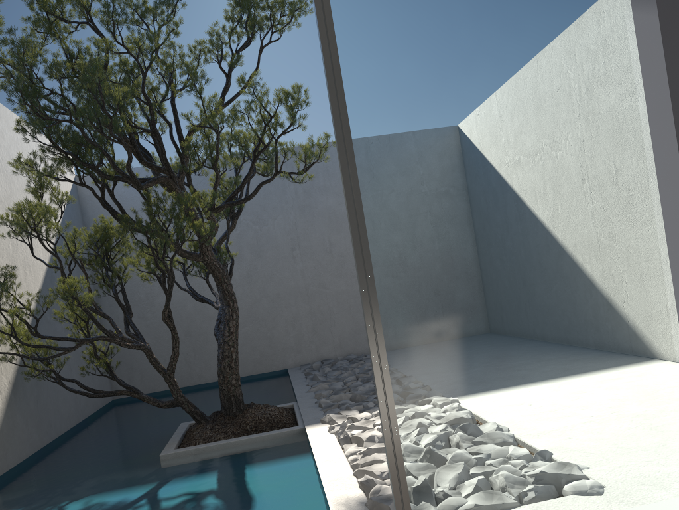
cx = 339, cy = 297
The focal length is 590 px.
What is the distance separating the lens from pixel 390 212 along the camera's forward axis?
160cm

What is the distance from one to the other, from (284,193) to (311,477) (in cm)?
488

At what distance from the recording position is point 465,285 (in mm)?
1627

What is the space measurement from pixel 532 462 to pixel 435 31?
4.03 feet

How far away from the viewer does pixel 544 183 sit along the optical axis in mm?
1655

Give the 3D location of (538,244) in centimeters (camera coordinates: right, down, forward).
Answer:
(56, -15, 165)

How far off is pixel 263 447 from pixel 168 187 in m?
2.02

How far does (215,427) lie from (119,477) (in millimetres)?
762

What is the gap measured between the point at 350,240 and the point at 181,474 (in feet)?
14.6

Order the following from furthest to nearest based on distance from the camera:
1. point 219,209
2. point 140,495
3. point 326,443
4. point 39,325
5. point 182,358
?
point 182,358 > point 39,325 > point 219,209 > point 326,443 > point 140,495

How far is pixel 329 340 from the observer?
24.5 ft

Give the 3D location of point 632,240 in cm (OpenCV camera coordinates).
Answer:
(85, -17, 169)

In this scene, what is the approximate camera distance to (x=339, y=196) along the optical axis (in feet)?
24.6

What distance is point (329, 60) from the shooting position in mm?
1566

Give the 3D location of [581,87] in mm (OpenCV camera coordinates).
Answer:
(689, -595, 1668)

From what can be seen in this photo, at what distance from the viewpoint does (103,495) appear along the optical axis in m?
3.40

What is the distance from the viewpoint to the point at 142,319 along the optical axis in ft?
23.6

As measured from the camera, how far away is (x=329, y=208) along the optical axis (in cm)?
748

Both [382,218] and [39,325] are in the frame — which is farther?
[39,325]

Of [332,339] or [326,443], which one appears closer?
[326,443]

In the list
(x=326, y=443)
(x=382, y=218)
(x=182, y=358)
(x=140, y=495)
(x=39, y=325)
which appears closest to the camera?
(x=382, y=218)

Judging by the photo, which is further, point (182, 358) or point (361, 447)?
point (182, 358)

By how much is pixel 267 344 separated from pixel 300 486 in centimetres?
445
